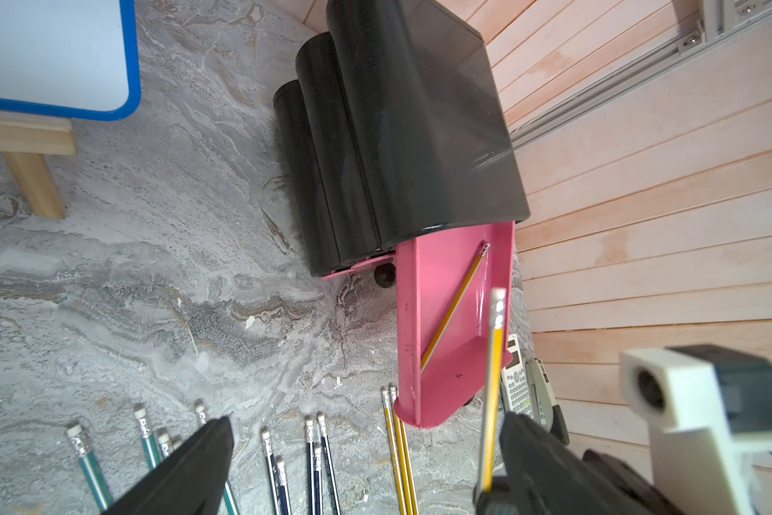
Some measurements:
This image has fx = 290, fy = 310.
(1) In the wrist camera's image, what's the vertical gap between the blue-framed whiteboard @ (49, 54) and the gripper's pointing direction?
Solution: Up 0.110 metres.
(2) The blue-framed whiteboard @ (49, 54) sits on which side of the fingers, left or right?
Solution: Left.
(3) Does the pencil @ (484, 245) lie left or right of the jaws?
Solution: Right.
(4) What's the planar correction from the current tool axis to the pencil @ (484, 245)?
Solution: Right 0.133 metres, down 0.044 metres.
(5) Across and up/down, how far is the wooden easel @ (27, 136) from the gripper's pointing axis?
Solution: Left 0.177 metres, up 0.075 metres.
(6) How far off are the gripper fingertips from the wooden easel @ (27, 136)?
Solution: 0.216 metres.
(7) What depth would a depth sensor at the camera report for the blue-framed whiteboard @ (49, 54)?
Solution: 0.140 metres.
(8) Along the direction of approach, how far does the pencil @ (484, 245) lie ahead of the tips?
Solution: 0.238 metres.
